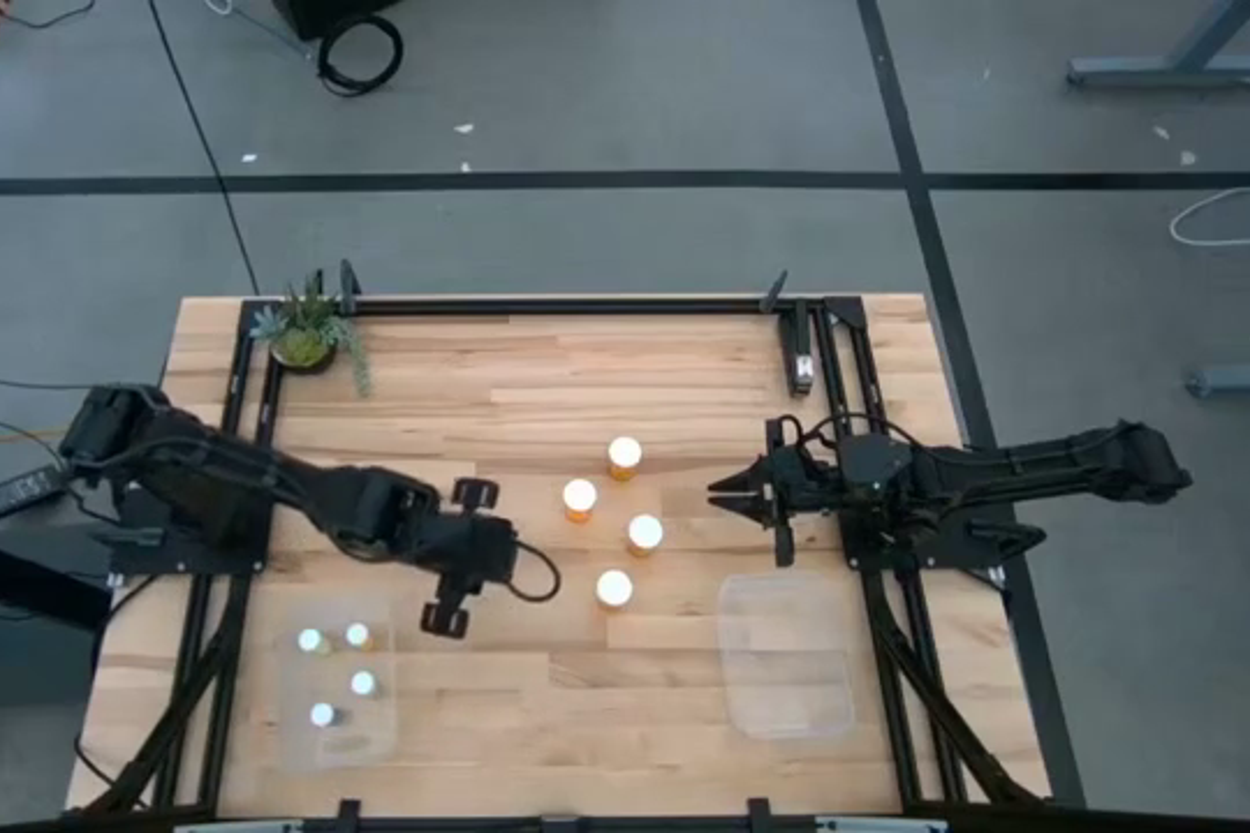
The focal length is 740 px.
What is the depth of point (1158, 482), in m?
0.818
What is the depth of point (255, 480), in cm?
66.2
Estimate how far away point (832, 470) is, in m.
0.886
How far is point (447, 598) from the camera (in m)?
0.822
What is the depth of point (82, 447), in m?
0.655
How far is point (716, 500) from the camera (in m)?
0.928
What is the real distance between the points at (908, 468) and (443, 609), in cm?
56.2
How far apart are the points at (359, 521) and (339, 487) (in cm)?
3.8
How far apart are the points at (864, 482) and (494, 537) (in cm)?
41.1
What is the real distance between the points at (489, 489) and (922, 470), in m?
0.502
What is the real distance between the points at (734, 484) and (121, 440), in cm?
68.7
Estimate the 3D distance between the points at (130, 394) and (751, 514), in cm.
70.5
